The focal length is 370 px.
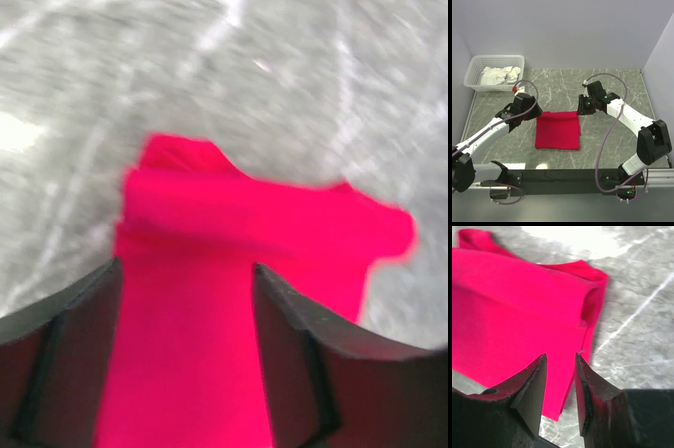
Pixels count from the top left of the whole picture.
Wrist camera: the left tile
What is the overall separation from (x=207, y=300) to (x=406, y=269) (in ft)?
0.844

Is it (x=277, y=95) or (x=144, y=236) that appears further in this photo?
(x=277, y=95)

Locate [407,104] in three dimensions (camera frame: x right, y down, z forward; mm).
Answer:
(186, -122, 381)

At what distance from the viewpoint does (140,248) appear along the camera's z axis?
0.807ft

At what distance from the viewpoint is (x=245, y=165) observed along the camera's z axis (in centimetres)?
30.1

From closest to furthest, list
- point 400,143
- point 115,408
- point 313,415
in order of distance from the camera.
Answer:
1. point 313,415
2. point 115,408
3. point 400,143

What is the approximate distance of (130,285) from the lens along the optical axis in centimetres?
24.3

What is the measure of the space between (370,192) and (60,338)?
34.6 centimetres

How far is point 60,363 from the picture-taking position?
0.082m

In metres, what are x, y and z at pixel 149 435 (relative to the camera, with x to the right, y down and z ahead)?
(-0.053, 0.150, 0.254)

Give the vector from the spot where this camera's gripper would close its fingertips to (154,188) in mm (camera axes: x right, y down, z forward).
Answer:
(-30, -42, 86)

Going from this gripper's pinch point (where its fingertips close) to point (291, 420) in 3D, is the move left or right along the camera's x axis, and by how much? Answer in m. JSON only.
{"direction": "right", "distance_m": 0.031}

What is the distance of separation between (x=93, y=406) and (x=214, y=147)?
0.200 meters

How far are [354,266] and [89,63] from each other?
0.267 m

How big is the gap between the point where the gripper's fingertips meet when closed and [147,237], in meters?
0.105

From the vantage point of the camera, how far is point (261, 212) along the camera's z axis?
0.268m

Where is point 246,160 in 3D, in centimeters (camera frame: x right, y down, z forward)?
(1.8, -5.2, 30.1)

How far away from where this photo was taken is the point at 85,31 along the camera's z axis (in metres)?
0.233

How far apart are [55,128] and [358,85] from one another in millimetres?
271

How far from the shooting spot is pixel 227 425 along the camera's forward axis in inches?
11.08

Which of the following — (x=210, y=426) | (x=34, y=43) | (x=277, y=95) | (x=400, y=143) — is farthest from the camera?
(x=400, y=143)

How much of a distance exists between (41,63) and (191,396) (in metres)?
0.251

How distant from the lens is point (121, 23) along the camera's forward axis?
0.243 meters

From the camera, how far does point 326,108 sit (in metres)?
0.333

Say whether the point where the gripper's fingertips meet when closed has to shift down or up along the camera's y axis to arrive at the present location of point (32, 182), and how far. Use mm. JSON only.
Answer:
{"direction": "up", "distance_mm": 46}

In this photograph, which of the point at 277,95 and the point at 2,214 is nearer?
the point at 2,214

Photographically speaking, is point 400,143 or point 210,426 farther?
point 400,143
